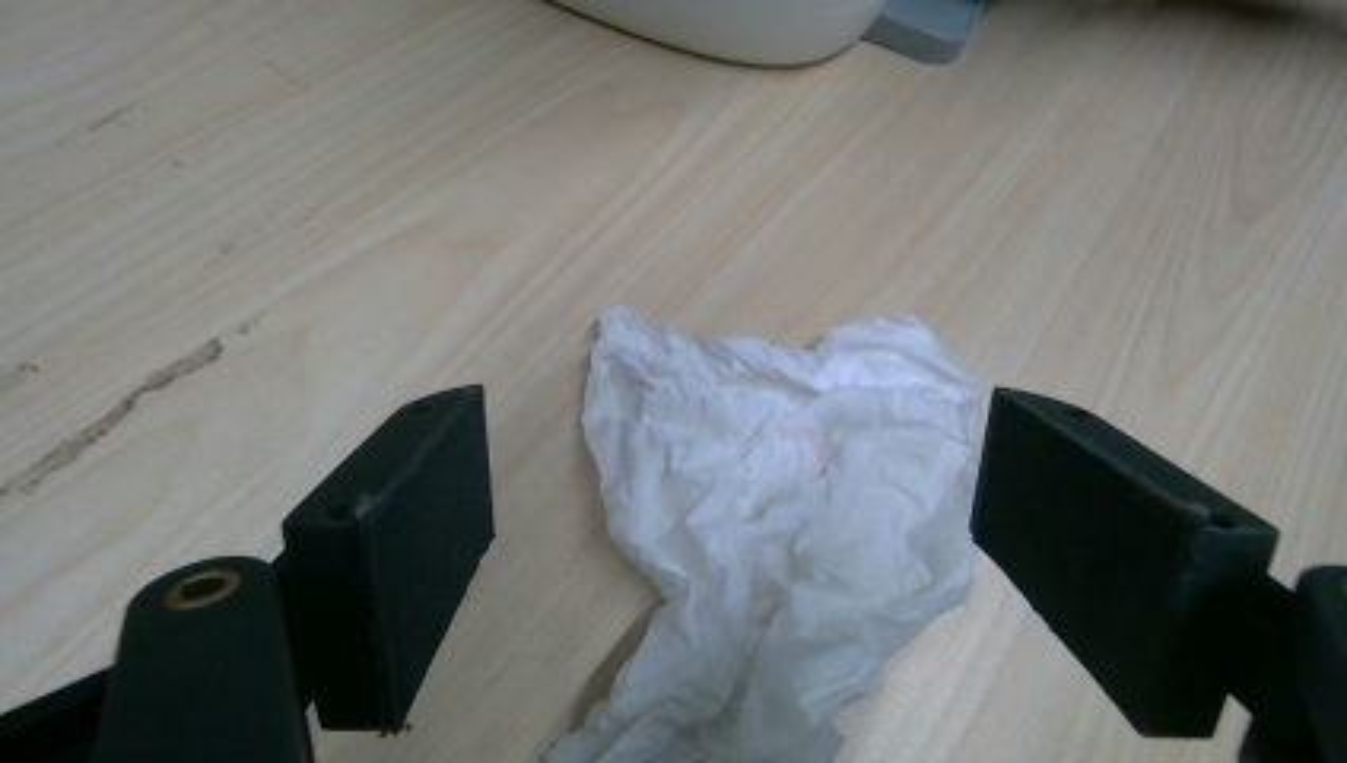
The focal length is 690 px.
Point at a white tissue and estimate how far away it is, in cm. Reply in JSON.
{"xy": [789, 456], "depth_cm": 16.7}
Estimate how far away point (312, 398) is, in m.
0.159
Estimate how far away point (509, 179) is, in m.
0.198
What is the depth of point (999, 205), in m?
0.220
